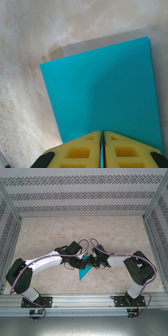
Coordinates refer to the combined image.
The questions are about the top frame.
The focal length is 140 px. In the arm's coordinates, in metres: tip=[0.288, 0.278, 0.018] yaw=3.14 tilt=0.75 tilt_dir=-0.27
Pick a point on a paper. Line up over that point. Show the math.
Paper: at (102, 88)
Going straight down, the gripper lands at: (110, 132)
Error right in the picture ~ -0.002 m
Error up in the picture ~ 0.034 m
Picture right, in the arm's axes = (cos(yaw), sin(yaw)) = (cos(3.14), sin(3.14)) = (-1.000, 0.002)
Picture up, in the arm's axes = (-sin(yaw), cos(yaw)) = (-0.002, -1.000)
Move = error right * picture right + error up * picture up = -0.002 * (-1.000, 0.002) + 0.034 * (-0.002, -1.000) = (0.002, -0.034) m
Target = tip + move = (0.288, 0.278) + (0.002, -0.034) = (0.290, 0.244) m
Distance to move = sqrt(0.002**2 + (-0.034)**2) = 0.034 m
Lined up before moving (within 0.02 m)? 0.034 >= 0.02, so no
